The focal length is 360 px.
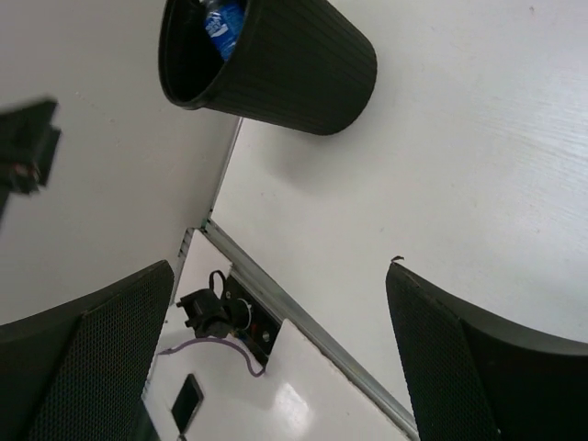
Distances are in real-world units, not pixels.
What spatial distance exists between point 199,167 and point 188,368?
0.523 m

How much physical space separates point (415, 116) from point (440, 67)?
2.83 inches

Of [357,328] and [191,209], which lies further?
[191,209]

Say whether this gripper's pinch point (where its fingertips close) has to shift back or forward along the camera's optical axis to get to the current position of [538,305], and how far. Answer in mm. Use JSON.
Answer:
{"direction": "forward", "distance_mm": 252}

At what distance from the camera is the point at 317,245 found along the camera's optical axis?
0.647 m

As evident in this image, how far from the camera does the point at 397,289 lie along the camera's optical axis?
0.132 meters

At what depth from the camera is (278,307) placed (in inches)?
27.92

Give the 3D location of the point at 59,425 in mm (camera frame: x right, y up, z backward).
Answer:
(-52, -44, -79)

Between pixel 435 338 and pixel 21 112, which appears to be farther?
pixel 21 112

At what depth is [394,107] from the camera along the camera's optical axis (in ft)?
1.810

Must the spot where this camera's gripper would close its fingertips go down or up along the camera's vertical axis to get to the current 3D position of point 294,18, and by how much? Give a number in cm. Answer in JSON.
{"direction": "up", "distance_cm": 26.3}

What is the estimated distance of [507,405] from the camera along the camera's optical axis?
0.213ft

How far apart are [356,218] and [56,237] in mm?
634

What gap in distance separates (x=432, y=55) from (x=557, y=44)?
152mm

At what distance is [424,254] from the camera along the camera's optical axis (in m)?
0.502

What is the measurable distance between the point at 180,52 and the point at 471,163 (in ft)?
1.487

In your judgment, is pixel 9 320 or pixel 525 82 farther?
pixel 9 320

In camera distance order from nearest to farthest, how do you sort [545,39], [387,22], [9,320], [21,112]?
[21,112]
[545,39]
[387,22]
[9,320]

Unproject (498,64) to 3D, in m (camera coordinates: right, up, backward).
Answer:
(0.257, 0.203, -0.448)

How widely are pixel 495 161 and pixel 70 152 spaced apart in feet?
2.447

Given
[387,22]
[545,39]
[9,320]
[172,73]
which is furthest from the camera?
[9,320]

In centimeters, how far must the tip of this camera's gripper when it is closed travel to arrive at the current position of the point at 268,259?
59.3

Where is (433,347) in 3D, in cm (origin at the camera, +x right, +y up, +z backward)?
(3.8, -3.3, -9.8)

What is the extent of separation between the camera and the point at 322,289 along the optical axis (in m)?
0.631

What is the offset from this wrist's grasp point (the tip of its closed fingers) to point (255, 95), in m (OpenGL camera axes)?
(-0.043, 0.184, -0.310)

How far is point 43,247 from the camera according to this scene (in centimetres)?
75.4

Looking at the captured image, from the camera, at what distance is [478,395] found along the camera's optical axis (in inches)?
2.93
